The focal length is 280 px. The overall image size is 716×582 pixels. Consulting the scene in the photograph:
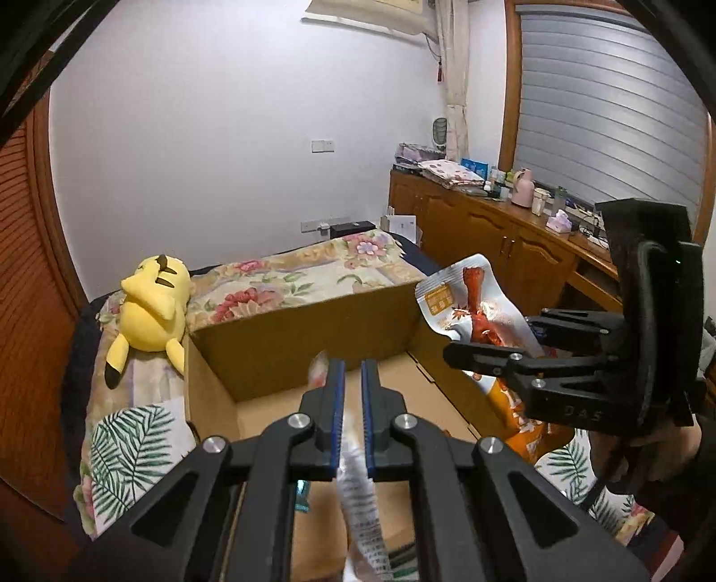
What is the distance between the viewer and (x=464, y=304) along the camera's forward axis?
0.183m

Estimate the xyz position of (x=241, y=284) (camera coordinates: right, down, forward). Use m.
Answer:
(-0.445, -0.048, 1.018)

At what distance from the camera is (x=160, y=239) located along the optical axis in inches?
58.60

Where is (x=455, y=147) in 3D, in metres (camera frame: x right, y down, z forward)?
(0.732, -1.083, 1.685)

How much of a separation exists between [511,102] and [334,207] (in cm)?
156.5

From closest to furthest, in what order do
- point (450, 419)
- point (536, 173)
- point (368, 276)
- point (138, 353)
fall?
point (450, 419) < point (138, 353) < point (368, 276) < point (536, 173)

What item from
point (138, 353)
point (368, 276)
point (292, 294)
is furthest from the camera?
point (368, 276)

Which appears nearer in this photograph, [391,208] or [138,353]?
[138,353]

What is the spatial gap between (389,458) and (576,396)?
87 mm

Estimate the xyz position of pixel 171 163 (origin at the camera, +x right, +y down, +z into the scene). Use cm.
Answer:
(-114.0, -82.9, 127.2)

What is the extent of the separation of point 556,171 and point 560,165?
0.048 meters

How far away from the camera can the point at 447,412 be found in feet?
1.055

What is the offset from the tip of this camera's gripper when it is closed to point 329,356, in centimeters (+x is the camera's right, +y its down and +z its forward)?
(-3.2, 4.1, 21.2)

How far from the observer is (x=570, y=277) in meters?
1.015

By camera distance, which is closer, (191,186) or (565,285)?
(565,285)

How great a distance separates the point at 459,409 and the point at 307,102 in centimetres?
190.4

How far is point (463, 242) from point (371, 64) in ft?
4.843

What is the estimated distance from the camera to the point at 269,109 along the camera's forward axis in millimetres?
1397

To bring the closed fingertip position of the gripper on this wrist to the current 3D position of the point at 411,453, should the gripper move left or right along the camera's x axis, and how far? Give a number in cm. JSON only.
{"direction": "right", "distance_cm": 1.8}

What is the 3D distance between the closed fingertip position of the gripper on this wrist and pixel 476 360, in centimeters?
7.5

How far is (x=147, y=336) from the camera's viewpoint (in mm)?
608

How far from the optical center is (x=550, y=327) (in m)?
0.164

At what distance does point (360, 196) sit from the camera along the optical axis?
2.089 meters

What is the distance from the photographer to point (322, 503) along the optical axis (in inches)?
8.59

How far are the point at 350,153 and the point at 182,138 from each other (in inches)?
47.10

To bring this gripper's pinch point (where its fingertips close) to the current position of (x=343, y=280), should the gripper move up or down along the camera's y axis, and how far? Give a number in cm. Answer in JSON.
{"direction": "up", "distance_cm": 10.3}
